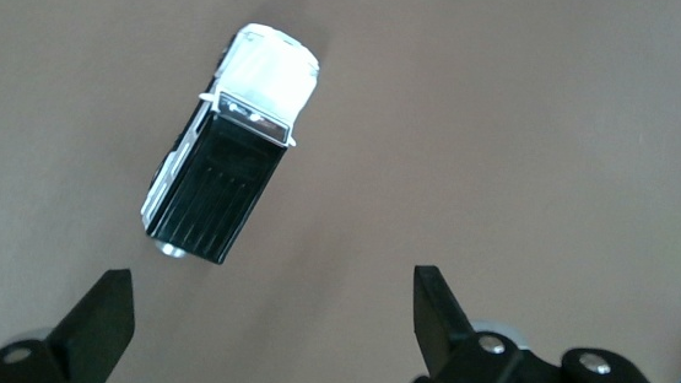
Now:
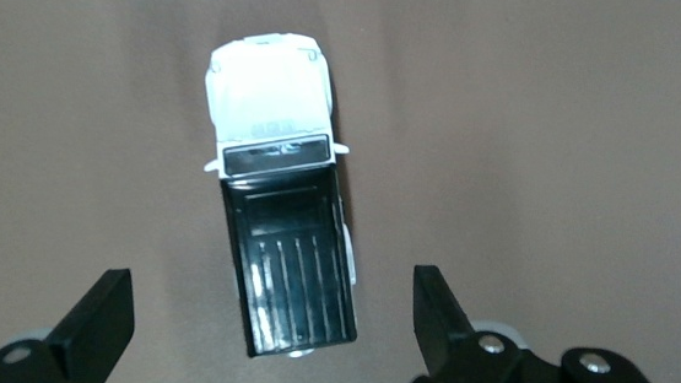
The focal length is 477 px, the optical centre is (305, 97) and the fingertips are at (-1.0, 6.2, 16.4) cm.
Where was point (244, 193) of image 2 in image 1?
[220, 129]
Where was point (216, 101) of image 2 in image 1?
[235, 57]
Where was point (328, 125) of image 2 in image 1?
[292, 122]
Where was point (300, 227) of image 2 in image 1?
[241, 173]
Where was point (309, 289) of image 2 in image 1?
[215, 212]
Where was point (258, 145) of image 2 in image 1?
[243, 103]
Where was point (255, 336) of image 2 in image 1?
[160, 222]
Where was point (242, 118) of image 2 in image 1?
[245, 80]
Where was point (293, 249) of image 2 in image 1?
[225, 183]
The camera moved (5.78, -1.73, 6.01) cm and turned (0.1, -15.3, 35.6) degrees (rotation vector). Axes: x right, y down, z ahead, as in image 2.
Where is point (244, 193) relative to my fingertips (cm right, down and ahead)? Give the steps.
Match in image 1: (220, 129)
Lens distortion: small
With the camera's turn undone = (220, 129) rotated by (-0.1, 15.3, -35.6) degrees = (375, 134)
Shift in x = 375 - 244 = 131 px
Pixels from centre = 375 - 305 = 70 px
Depth = (focal length * move right - pixels from centre * move ahead) / shift = (477 * 5.78 - 70 * 6.01) / 131 = (2757.06 - 420.7) / 131 = 2336.36 / 131 = 17.8 cm
Right of the camera = (x - centre x) * depth / focal length = (244 - 305) * 17.8 / 477 = -2.3 cm
Down from the camera = (y - centre y) * depth / focal length = (193 - 97) * 17.8 / 477 = 3.6 cm
From the fingertips = (right, down, depth) - fingertips = (-2.3, 3.6, 17.8) - (-1.0, 6.2, 16.4) = (-1.3, -2.6, 1.4) cm
Would closing now pinch that exact spot? no
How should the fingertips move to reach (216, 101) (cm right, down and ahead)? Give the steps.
Match in image 1: (235, 57)
Lens distortion: small
With the camera's turn undone = (235, 57) rotated by (-0.1, 15.3, -35.6) degrees = (345, 68)
Shift in x = 345 - 216 = 129 px
Pixels from centre = 345 - 305 = 40 px
Depth = (focal length * move right - pixels from centre * move ahead) / shift = (477 * 5.78 - 40 * 6.01) / 129 = (2757.06 - 240.4) / 129 = 2516.66 / 129 = 19.5 cm
Right of the camera = (x - centre x) * depth / focal length = (216 - 305) * 19.5 / 477 = -3.6 cm
Down from the camera = (y - centre y) * depth / focal length = (101 - 97) * 19.5 / 477 = 0.2 cm
From the fingertips = (right, down, depth) - fingertips = (-3.6, 0.2, 19.5) - (-1.0, 6.2, 16.4) = (-2.6, -6.0, 3.1) cm
Would closing now pinch that exact spot? no
